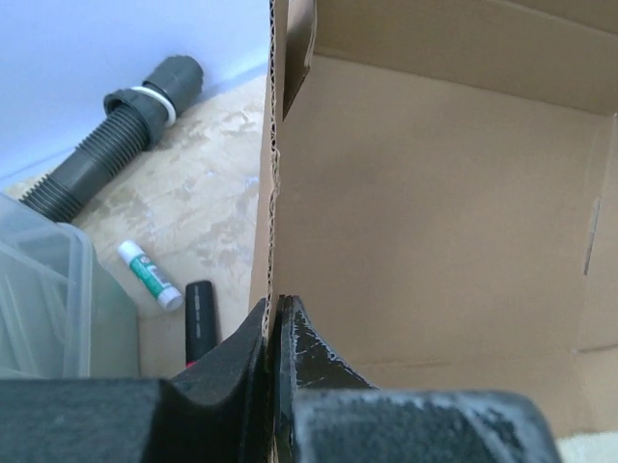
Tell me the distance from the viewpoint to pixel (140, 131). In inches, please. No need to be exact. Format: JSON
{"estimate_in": 17}
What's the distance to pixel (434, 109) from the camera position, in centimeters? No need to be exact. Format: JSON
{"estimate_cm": 23}
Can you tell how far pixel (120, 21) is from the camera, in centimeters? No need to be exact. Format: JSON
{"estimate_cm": 43}
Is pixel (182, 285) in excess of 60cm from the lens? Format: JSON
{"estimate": false}
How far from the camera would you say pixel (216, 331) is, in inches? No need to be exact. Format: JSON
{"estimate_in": 14}
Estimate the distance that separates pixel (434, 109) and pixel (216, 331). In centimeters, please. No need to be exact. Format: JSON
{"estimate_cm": 25}
